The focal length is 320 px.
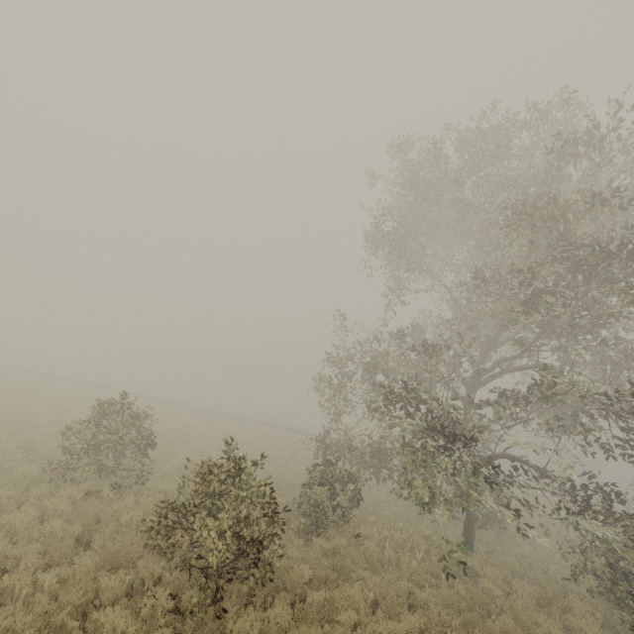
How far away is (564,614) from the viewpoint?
973 centimetres

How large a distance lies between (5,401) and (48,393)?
286 inches

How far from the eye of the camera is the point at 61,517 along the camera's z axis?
7922mm

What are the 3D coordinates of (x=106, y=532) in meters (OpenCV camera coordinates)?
(-5.48, 5.61, 8.25)

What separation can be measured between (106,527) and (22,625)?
4.00 meters

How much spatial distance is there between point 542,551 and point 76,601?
1735 cm

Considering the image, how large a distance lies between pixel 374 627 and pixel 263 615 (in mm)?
2421

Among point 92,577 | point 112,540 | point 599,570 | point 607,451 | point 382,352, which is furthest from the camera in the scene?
point 382,352

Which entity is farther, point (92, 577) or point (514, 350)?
point (514, 350)

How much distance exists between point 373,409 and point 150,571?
6.99 meters

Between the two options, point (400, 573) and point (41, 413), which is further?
point (41, 413)

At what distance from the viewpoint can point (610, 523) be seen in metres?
9.52

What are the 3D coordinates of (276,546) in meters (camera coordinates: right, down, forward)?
(-0.92, 5.26, 7.27)

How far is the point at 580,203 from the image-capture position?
839cm

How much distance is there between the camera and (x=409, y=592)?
917 cm

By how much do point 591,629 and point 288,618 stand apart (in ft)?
27.6

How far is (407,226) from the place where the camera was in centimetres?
1452

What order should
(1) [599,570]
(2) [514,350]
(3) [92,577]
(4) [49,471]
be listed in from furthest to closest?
(2) [514,350]
(4) [49,471]
(1) [599,570]
(3) [92,577]

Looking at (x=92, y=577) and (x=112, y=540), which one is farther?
(x=112, y=540)

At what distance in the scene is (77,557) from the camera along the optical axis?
682 cm

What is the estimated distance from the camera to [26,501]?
368 inches

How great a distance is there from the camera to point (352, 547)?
34.9 feet
